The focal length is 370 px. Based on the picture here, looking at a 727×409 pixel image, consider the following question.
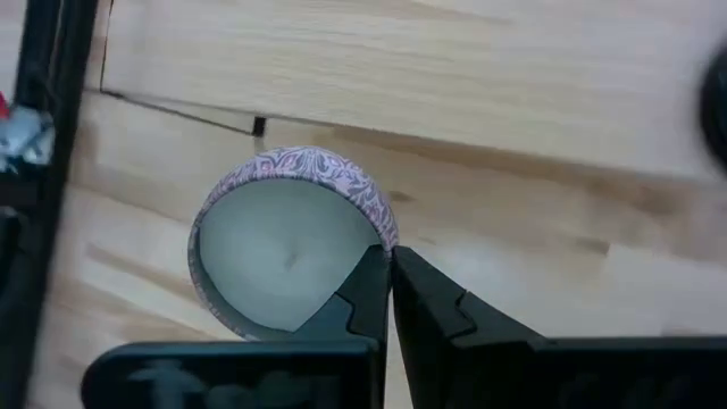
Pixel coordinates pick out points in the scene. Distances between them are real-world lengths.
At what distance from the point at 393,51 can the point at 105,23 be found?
1.306 ft

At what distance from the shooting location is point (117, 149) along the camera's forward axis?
15.41 inches

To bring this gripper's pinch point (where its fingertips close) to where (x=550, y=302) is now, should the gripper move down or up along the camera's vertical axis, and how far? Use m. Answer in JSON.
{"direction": "down", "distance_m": 0.055}

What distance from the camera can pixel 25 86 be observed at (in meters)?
0.401

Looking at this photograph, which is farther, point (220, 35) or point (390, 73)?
point (220, 35)

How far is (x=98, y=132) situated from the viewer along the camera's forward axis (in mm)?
399

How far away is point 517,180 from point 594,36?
0.156 metres

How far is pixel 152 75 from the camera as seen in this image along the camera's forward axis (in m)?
0.193

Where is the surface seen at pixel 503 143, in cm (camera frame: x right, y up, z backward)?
(5.5, 2.4, -14.3)

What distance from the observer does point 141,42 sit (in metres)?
0.194

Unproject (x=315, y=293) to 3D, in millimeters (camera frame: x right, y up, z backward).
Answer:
(-14, -28, -116)

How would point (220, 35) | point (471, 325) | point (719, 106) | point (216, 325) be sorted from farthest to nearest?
point (216, 325) → point (220, 35) → point (719, 106) → point (471, 325)

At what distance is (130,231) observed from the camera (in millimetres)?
388

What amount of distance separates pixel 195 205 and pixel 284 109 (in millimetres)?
235

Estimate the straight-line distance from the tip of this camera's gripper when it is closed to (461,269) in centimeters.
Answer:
19.8

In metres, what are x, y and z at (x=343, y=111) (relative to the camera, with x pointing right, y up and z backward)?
(-0.008, 0.041, -0.163)

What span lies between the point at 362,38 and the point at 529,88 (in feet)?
0.237

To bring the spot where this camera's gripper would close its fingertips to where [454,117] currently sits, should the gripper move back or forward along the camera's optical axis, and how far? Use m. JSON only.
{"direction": "forward", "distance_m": 0.040}

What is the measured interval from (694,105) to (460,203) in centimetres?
17.4

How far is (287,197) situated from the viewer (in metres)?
0.109

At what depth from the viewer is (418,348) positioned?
0.257ft

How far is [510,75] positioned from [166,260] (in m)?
0.361

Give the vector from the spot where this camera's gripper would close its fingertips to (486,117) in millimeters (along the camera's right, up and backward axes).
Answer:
(39, 53, -36)

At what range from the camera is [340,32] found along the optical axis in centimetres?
16.3

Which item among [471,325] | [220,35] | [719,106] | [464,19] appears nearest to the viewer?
[471,325]

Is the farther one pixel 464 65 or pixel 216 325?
pixel 216 325
